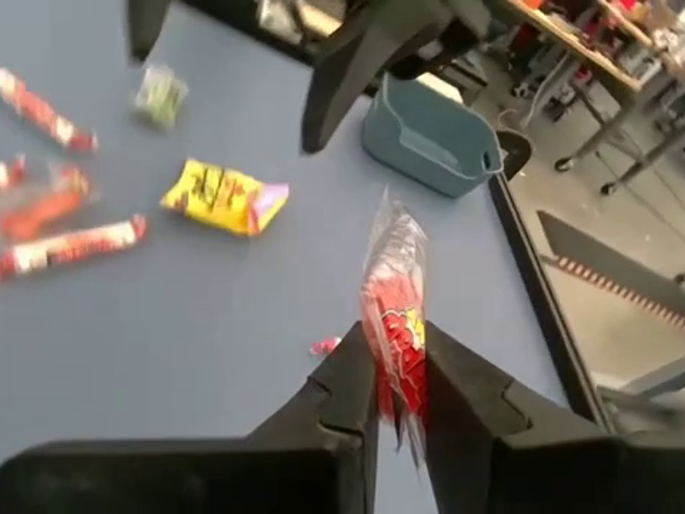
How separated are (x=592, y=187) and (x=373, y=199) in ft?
12.686

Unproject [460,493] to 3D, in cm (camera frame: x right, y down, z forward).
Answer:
(1.8, 3.6, 6.9)

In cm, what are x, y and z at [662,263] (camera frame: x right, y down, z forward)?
(241.7, 4.8, 343.5)

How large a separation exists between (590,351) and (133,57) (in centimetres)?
241.3

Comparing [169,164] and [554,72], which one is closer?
[169,164]

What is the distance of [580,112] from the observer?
4265 millimetres

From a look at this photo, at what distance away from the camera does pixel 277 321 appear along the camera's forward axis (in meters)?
0.300

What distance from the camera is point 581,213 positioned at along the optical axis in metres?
3.232

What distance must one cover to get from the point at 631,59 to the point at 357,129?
145.81 inches

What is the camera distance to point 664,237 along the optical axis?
3802 millimetres

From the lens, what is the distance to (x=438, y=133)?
55.6 cm

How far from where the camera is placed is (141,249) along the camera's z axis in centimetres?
28.2

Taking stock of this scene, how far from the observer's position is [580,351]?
16.96 inches

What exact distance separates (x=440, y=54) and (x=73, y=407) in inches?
9.45

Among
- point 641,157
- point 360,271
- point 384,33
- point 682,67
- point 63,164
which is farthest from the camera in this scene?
point 641,157

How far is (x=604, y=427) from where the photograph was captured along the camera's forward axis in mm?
369

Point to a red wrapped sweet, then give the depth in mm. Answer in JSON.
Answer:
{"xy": [393, 321], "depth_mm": 103}

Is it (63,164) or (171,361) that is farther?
(63,164)
